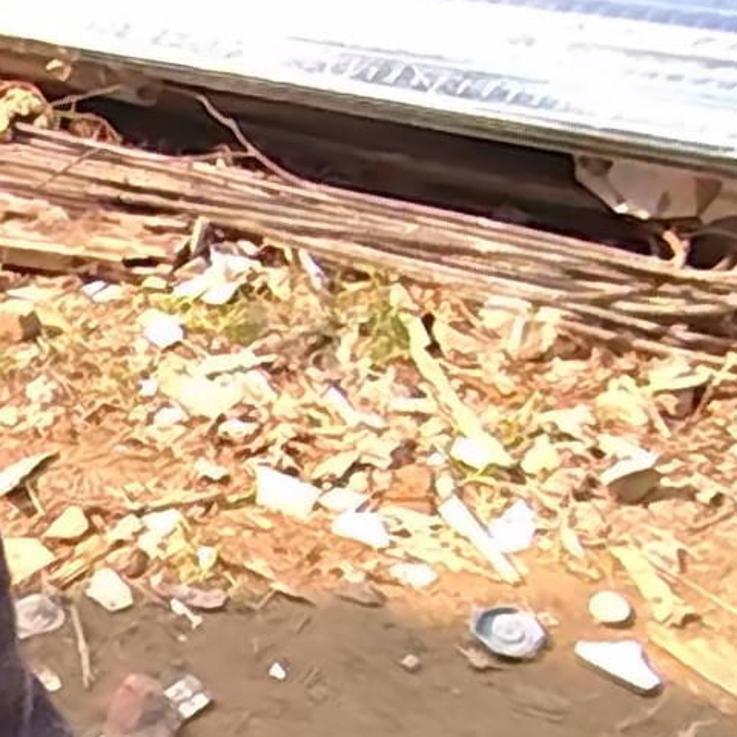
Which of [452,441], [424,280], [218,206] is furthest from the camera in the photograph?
[218,206]

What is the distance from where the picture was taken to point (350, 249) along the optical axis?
1.395 metres

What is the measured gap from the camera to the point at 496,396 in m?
1.233

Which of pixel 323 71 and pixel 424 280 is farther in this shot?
pixel 323 71

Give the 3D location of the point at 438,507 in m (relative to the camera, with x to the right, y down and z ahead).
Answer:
(0.064, 0.129, 1.038)

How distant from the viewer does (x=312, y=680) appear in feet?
2.744

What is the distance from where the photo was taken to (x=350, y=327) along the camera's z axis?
1297 millimetres

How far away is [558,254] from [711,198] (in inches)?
7.93

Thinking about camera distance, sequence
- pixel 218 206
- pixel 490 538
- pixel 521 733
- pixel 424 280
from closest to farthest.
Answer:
1. pixel 521 733
2. pixel 490 538
3. pixel 424 280
4. pixel 218 206

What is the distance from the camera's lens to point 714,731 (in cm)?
83.6

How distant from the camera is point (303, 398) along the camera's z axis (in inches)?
45.85

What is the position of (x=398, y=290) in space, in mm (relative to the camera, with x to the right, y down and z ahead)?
(36, -96, 1353)

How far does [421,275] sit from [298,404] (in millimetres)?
292

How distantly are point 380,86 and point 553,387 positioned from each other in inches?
20.08

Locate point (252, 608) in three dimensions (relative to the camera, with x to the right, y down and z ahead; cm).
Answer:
(-9.5, 19.6, 90.0)

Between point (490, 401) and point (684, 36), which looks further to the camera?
point (684, 36)

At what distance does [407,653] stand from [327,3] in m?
1.222

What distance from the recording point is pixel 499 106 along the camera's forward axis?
57.33 inches

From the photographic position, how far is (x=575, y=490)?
1.096 m

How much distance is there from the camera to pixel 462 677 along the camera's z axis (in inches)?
33.99

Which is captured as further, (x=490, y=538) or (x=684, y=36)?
(x=684, y=36)

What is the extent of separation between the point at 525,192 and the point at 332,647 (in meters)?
0.906

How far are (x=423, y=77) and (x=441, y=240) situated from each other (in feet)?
0.818
